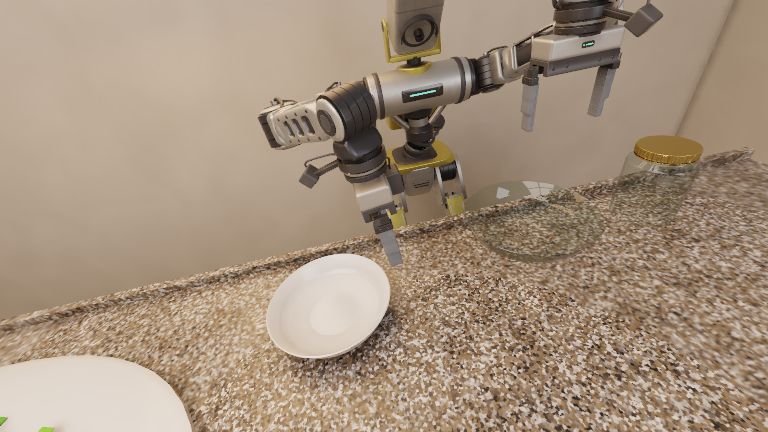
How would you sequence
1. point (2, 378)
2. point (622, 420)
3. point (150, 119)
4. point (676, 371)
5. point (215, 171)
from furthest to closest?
point (215, 171) → point (150, 119) → point (2, 378) → point (676, 371) → point (622, 420)

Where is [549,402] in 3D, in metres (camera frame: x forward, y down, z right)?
(0.384, 0.244, 0.216)

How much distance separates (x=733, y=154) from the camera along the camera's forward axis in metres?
0.728

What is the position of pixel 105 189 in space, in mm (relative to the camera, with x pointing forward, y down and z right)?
(1313, -118, -1245)

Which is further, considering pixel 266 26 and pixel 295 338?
pixel 266 26

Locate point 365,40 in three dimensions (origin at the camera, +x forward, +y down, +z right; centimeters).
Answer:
(116.6, -69.7, -7.3)

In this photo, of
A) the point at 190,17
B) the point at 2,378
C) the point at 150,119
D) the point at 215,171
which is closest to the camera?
the point at 2,378

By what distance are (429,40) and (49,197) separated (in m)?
1.715

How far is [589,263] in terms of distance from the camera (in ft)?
1.815

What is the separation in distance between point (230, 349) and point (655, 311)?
706mm

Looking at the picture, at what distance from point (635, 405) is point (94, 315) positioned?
3.246 ft

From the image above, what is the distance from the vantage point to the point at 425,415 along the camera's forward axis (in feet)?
1.291

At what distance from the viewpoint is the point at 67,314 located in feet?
2.130

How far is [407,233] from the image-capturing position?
2.256 feet

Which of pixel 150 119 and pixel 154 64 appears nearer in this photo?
pixel 154 64

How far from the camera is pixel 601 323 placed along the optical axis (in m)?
0.458

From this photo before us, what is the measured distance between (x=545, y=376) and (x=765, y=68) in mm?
1885

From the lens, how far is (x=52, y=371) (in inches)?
20.36

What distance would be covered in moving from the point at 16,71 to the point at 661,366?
1.927m

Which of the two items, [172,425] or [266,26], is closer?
[172,425]

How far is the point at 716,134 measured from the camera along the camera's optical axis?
1.499 metres

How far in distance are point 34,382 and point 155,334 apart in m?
0.176

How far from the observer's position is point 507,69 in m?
0.779
